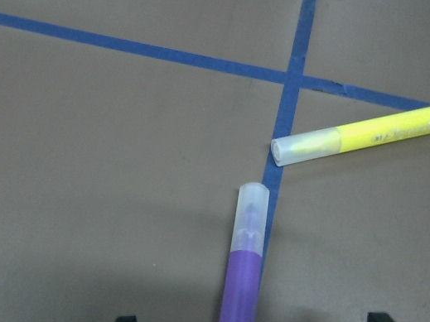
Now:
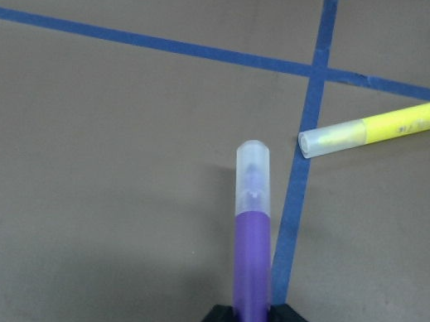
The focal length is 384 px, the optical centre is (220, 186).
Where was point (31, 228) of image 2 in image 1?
out of view
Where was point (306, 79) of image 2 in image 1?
[281, 86]
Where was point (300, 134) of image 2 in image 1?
[272, 141]
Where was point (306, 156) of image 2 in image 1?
[278, 164]
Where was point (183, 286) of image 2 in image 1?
[143, 301]
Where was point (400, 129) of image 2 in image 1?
[376, 138]
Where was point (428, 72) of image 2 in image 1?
[404, 82]
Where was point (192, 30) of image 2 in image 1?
[164, 33]
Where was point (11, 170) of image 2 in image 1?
out of view
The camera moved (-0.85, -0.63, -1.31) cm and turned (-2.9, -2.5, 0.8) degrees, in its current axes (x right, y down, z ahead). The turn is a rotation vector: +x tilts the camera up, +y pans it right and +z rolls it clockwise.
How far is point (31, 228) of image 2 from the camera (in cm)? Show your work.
In image 1: out of view, so can't triangulate
Depth by eye ≈ 20.8 cm
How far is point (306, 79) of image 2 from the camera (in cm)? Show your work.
In image 1: (281, 86)
Lens distortion: small
Without the rotation = (281, 86) rotated by (2.9, 2.5, -0.8) degrees = (298, 63)
Parallax in y = 63 - 79 = -16 px
Pixels from centre = 63 - 186 = -123 px
Depth = (focal length · move down - pixels from centre · move ahead) / parallax = (384 · (-0.63) - (-123) · (-1.31)) / (-16) = (-241.92 - 161.13) / (-16) = -403.05 / (-16) = 25.2 cm
